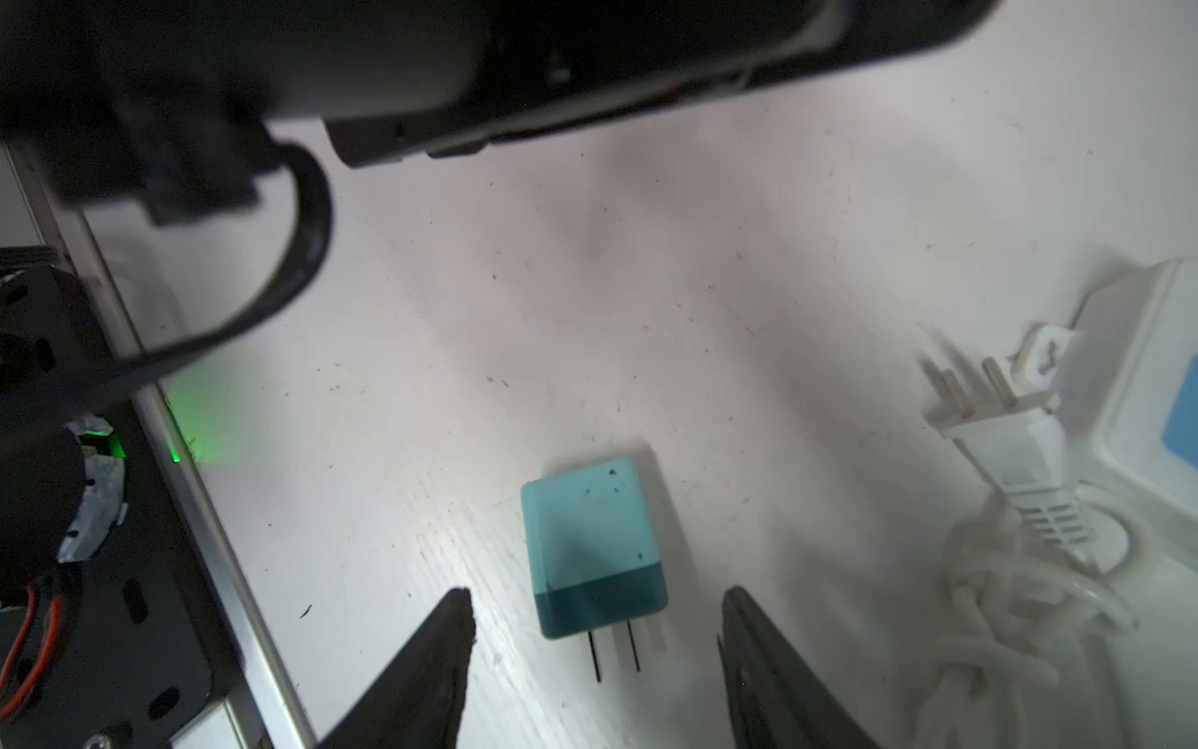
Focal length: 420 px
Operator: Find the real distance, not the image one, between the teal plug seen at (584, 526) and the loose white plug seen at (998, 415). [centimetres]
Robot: 14.0 cm
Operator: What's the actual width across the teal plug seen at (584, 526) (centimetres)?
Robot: 4.0 cm
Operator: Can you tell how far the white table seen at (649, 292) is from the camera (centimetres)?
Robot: 17.9 cm
